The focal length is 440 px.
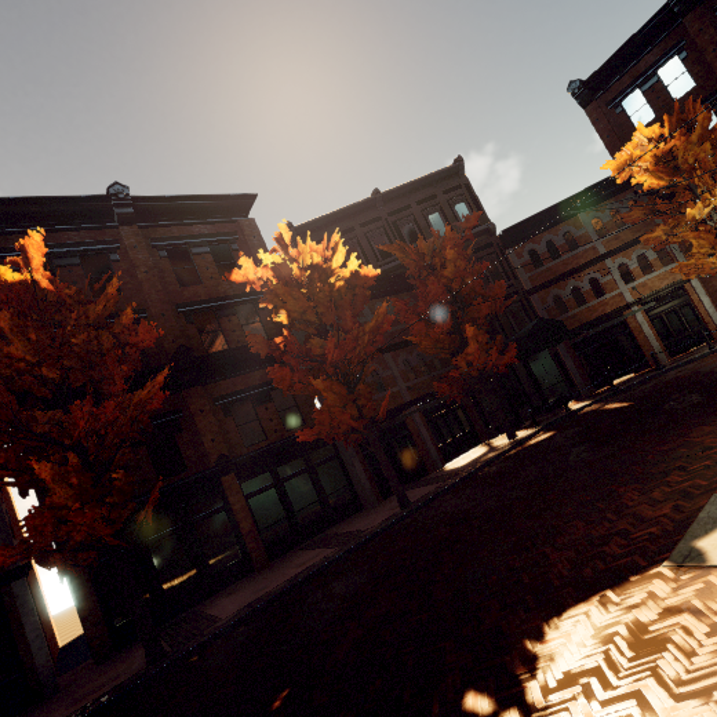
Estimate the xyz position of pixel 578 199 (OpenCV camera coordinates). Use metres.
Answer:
(11.66, -8.40, 23.79)

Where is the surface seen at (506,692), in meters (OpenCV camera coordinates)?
(1.46, 3.30, 4.23)

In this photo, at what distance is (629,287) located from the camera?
2280 centimetres

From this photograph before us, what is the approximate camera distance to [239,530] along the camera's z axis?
50.1 feet

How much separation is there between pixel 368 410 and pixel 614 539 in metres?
8.96

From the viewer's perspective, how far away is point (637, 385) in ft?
64.5

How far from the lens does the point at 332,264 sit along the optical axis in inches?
583

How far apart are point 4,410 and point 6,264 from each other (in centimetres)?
340

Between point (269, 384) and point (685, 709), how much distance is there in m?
16.0

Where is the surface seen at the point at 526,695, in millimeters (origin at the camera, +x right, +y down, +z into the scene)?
(1597, 3211, 4088)

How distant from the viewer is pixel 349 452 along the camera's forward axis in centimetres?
1788

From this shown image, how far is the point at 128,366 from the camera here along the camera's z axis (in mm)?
11668

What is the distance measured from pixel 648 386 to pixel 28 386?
69.2 ft

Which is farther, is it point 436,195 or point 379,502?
point 436,195

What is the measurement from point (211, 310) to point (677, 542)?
16813 millimetres

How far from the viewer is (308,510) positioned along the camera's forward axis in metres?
17.0

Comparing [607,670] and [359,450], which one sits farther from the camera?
[359,450]

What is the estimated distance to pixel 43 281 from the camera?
9.54m

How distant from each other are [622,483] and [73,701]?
12.9m

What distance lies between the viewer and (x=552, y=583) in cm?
592

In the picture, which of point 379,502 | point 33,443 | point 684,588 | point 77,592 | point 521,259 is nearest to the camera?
point 684,588

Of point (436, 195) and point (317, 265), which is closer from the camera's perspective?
point (317, 265)

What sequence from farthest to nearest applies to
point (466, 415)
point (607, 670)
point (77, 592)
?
point (466, 415) → point (77, 592) → point (607, 670)
